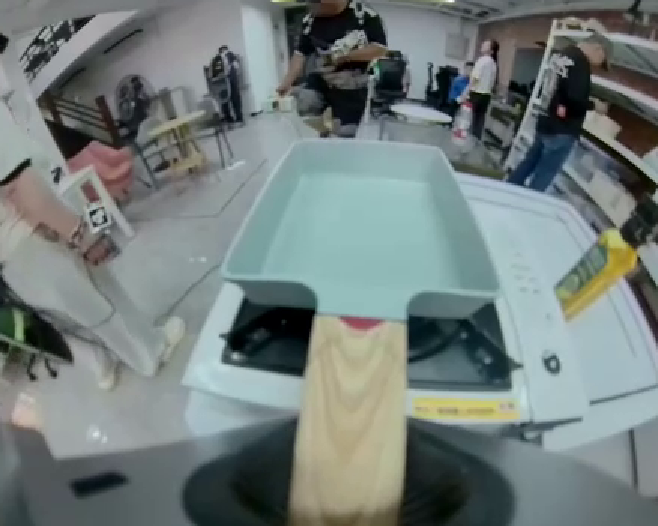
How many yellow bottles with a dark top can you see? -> Just one.
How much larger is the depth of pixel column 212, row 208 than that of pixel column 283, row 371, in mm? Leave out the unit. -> 1891
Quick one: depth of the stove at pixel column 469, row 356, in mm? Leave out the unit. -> 135
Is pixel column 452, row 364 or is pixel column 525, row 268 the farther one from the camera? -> pixel column 525, row 268
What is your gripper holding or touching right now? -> I am holding a pale green square pan by its wooden handle.
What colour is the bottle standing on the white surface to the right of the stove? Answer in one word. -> Yellow
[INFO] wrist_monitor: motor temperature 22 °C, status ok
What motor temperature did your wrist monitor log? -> The logged motor temperature was 22 °C.
